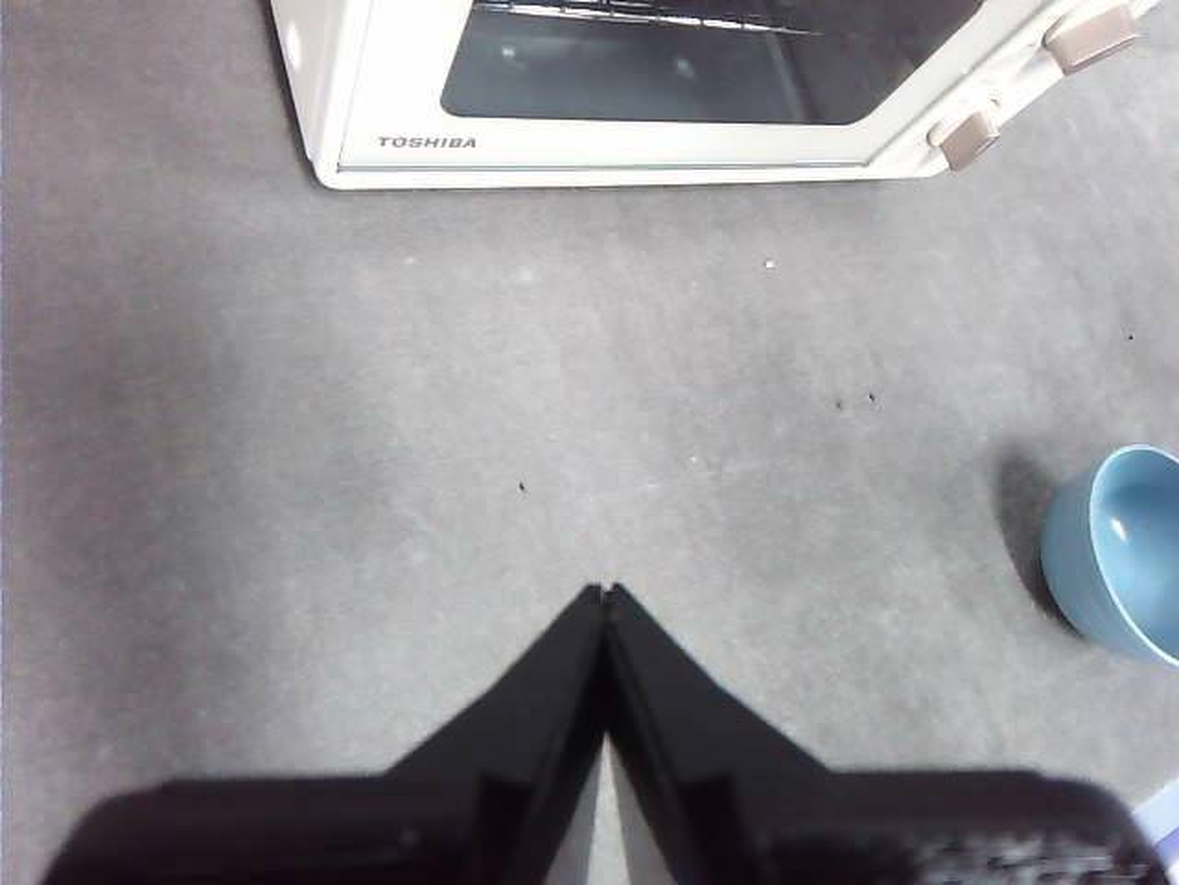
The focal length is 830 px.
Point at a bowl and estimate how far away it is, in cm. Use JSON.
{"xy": [1124, 554], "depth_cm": 49.1}
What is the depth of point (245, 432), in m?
0.331
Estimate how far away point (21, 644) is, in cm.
28.1
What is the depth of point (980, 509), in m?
0.477
